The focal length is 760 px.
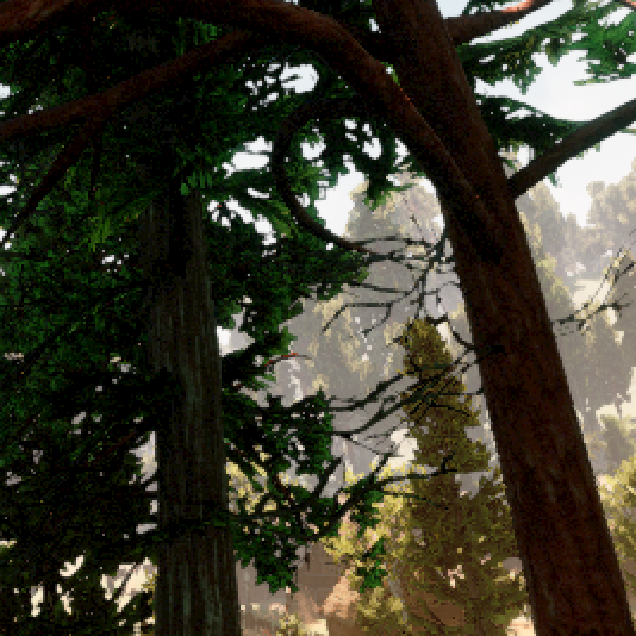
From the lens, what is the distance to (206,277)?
14.7 metres

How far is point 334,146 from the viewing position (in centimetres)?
1800

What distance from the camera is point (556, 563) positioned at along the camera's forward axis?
416cm

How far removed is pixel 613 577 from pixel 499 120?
15.1 metres

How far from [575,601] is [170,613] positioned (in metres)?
10.6

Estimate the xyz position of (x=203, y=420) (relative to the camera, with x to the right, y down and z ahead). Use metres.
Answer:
(-2.06, 1.62, 14.00)

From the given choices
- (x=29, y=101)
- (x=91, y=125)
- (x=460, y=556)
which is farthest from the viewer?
(x=460, y=556)

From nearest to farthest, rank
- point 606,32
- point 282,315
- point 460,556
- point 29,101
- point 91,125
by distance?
point 606,32 < point 91,125 < point 29,101 < point 282,315 < point 460,556

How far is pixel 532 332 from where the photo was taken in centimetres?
423

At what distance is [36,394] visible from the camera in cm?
1933

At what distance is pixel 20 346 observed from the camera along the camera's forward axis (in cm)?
1895

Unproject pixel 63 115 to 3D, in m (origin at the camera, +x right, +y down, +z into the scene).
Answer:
(-1.27, -1.01, 3.57)

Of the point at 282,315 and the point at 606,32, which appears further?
the point at 282,315

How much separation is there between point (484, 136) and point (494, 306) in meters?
0.97

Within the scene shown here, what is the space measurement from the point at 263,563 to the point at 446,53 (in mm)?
16225

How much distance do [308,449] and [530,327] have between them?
1701cm

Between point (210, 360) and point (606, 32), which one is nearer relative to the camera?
point (606, 32)

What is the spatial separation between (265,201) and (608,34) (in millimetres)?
10497

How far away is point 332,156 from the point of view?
59.3 ft

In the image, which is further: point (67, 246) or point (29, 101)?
point (67, 246)

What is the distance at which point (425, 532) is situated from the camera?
50.2 metres

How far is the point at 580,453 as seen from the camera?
4247 mm

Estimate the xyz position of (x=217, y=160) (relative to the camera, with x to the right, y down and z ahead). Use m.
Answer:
(-0.86, -1.35, 6.24)
